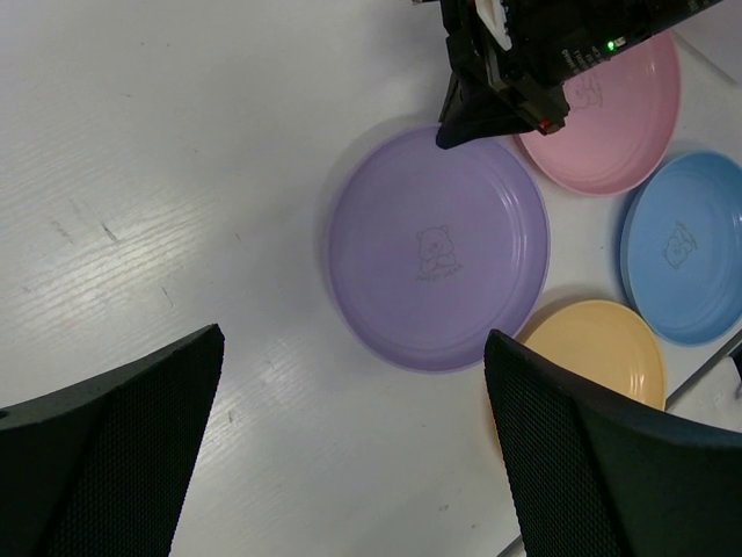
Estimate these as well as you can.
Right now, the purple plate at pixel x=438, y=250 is 24.7cm from the gripper tips.
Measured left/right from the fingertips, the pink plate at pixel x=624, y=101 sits 24.8cm right.
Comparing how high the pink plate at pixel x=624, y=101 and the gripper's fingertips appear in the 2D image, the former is higher.
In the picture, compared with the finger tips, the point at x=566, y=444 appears lower.
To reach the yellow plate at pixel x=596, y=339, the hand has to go right.
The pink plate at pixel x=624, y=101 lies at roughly 43.4cm from the camera.
